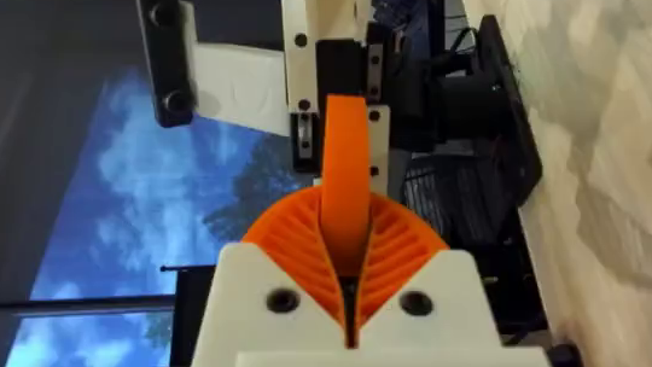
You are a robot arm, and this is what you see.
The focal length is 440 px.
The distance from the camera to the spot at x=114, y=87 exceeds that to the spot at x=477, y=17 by 6.8 feet.
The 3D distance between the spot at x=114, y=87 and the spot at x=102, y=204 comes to 2.3 feet.
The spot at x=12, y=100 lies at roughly 8.4 feet from the camera.
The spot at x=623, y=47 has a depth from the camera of 0.8 feet.
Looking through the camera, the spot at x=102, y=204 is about 7.8 feet away.
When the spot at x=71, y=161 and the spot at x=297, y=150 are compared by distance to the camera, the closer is the spot at x=297, y=150.
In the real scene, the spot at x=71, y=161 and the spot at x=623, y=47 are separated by 8.8 feet, point to point.
